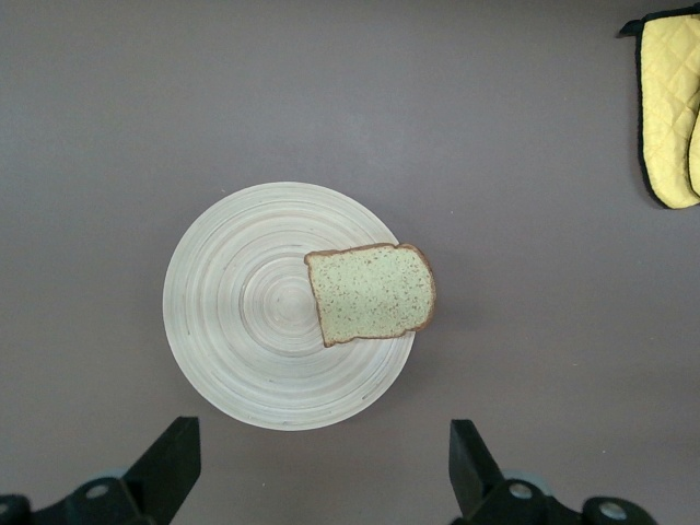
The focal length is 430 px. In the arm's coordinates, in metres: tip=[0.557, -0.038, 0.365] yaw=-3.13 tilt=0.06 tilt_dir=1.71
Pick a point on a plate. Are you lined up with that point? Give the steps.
Plate: pixel (240, 318)
Spot straight below the gripper: (342, 279)
Error right in the picture ~ -0.128 m
Error up in the picture ~ -0.052 m
Picture right, in the arm's axes = (cos(yaw), sin(yaw)) = (cos(-3.13), sin(-3.13)) = (-1.000, -0.012)
Picture up, in the arm's axes = (-sin(yaw), cos(yaw)) = (0.012, -1.000)
Move = error right * picture right + error up * picture up = -0.128 * (-1.000, -0.012) + (-0.052) * (0.012, -1.000) = (0.127, 0.054) m
Target = tip + move = (0.557, -0.038) + (0.127, 0.054) = (0.684, 0.016) m
Distance to move = sqrt(0.127**2 + 0.054**2) = 0.138 m
Lined up (within 0.02 m)? 0.138 >= 0.02, so no
